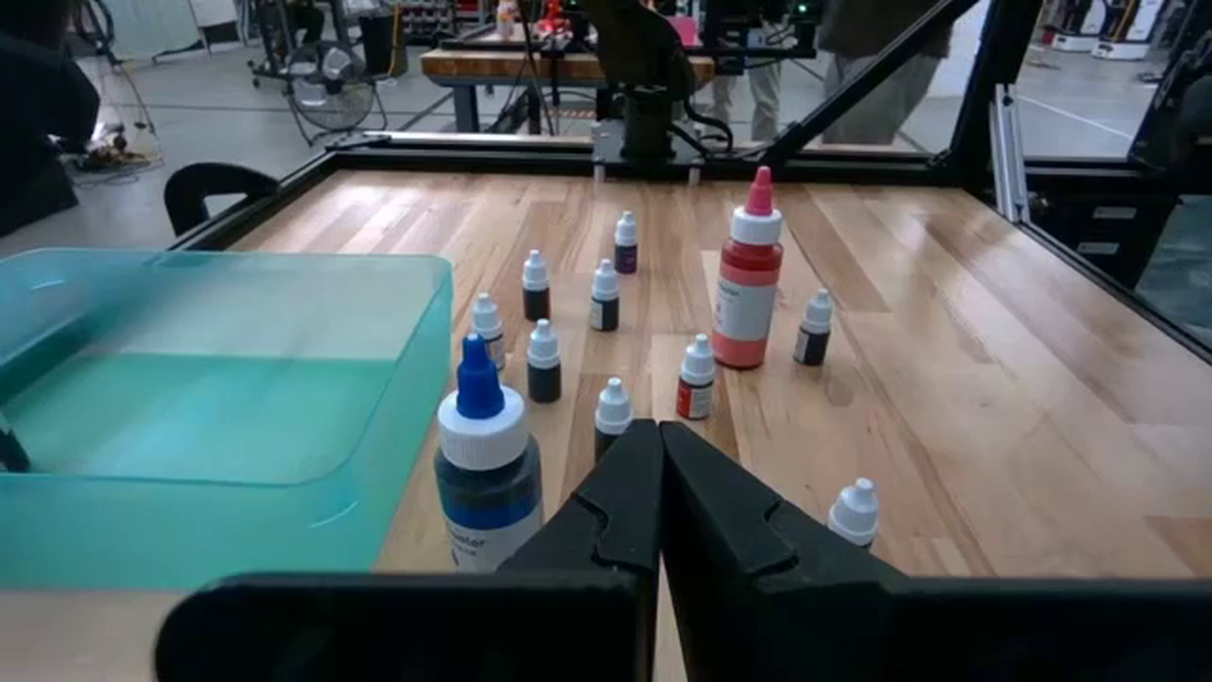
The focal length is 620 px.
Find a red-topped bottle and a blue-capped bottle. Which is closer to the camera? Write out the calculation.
Red-topped bottle: pixel (750, 258), depth ≈ 34.4 cm
Blue-capped bottle: pixel (485, 463), depth ≈ 18.4 cm
Comparison: 18.4 < 34.4
Answer: blue-capped bottle
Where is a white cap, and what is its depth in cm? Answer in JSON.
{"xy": [856, 508], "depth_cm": 23.4}
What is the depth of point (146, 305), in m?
0.370
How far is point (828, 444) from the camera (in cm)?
32.7
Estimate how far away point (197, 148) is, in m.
3.217
